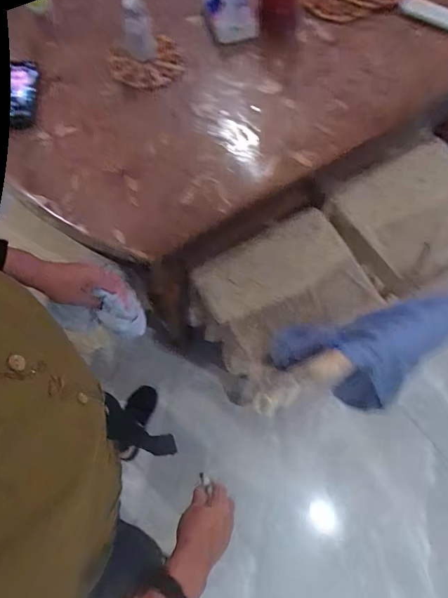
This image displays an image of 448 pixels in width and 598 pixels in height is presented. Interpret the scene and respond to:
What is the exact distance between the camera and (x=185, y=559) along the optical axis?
474 mm

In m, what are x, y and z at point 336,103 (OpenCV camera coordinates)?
(0.228, -0.396, 0.830)

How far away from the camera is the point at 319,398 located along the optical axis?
134.6cm

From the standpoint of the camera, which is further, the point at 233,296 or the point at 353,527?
the point at 353,527

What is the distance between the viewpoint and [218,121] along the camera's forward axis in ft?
3.012

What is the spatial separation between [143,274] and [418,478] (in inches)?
44.21

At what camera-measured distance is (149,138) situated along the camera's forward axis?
833 mm

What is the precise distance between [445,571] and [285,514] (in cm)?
56.1

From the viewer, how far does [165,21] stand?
1.018 metres

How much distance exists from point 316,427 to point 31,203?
3.528 feet

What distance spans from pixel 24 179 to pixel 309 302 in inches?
27.74

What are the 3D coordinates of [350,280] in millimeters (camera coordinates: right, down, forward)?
(349, -51, 1128)

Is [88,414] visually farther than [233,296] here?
No

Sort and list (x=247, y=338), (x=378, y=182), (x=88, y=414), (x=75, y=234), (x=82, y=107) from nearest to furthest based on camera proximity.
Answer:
(x=88, y=414)
(x=75, y=234)
(x=82, y=107)
(x=247, y=338)
(x=378, y=182)

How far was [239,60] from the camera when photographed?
91.7cm

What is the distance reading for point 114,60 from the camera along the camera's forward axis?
0.896 m

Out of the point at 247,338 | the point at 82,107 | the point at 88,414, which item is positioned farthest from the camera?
the point at 247,338

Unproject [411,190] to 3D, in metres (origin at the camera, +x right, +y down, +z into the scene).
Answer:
(0.542, -0.313, 1.177)

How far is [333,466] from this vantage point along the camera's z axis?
4.339ft

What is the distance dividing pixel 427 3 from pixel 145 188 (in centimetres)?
73.5

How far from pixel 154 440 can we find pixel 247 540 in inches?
32.67

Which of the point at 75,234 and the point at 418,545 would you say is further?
the point at 418,545

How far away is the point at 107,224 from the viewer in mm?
748
